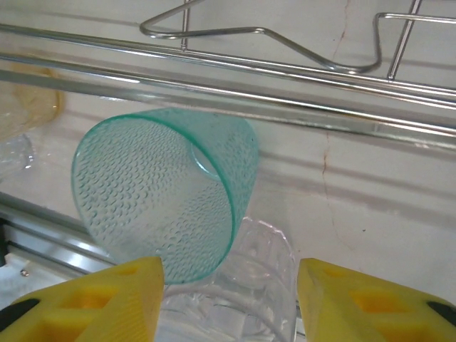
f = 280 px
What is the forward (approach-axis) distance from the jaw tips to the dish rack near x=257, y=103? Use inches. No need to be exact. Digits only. 5
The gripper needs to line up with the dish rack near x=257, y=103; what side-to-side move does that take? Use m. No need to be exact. right 0.02
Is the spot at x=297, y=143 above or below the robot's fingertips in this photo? above
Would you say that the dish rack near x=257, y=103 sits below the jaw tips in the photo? no
